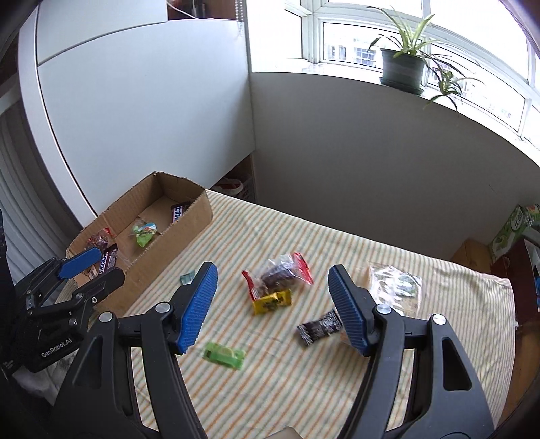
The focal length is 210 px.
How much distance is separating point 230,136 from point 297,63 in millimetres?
643

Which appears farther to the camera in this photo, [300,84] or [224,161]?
[224,161]

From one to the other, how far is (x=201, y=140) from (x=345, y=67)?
1002 millimetres

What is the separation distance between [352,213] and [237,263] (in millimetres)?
616

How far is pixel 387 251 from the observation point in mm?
287

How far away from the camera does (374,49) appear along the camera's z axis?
845 millimetres

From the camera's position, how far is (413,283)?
203 millimetres

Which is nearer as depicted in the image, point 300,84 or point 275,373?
point 275,373

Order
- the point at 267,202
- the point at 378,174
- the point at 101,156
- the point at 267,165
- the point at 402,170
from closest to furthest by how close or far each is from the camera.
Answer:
the point at 101,156 < the point at 402,170 < the point at 378,174 < the point at 267,165 < the point at 267,202

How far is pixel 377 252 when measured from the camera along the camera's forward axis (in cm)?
28.8

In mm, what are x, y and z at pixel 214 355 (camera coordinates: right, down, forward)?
(-66, 164, 193)

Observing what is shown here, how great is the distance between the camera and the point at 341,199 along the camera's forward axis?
76.7 cm

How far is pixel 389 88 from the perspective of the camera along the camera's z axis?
44.0 centimetres

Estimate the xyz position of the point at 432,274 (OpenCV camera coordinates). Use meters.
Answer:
(0.252, 0.095, 0.244)

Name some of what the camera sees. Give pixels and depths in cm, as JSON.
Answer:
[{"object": "lime green packet", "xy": [224, 355], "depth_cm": 19.5}, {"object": "striped cloth", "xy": [338, 371], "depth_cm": 17.5}, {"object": "cardboard box", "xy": [189, 220], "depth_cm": 29.7}, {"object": "potted plant", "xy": [402, 68], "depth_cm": 38.4}, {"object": "white cabinet", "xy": [152, 118], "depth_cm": 37.8}, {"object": "yellow candy", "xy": [272, 302], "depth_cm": 23.2}]

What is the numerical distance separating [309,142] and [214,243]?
515 mm

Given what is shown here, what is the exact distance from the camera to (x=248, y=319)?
23.2cm

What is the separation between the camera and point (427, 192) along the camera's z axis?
561 mm
